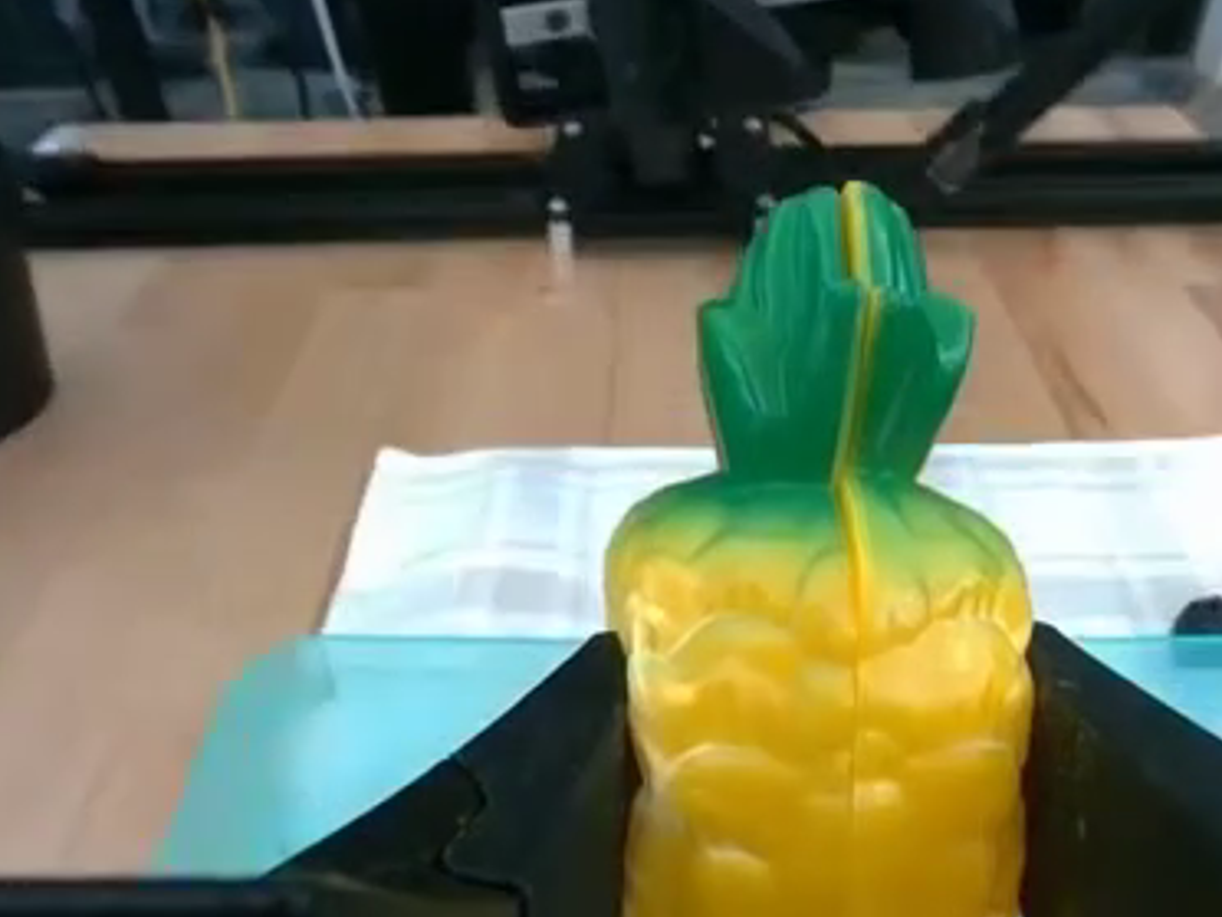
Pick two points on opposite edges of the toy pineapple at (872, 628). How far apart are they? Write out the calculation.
Real span: about 3.6 cm
Edges: (617, 637), (1030, 624)
Apparent span = sqrt((1030 - 617)^2 + (637 - 624)^2) = 413 px
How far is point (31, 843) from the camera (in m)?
0.29
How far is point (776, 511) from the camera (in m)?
0.09
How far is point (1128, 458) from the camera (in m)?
0.42
